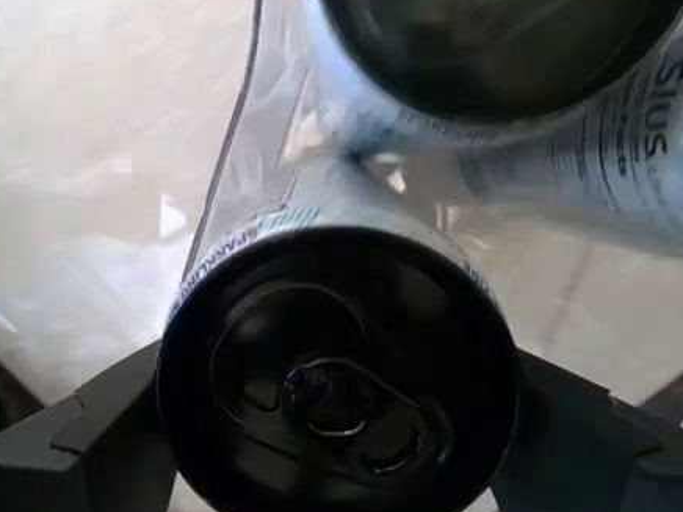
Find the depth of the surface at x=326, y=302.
Roughly 8.2 centimeters from the viewpoint.
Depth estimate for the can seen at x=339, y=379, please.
It's about 8.4 centimeters away.
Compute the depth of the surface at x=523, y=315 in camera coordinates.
The depth is 25.1 centimeters.
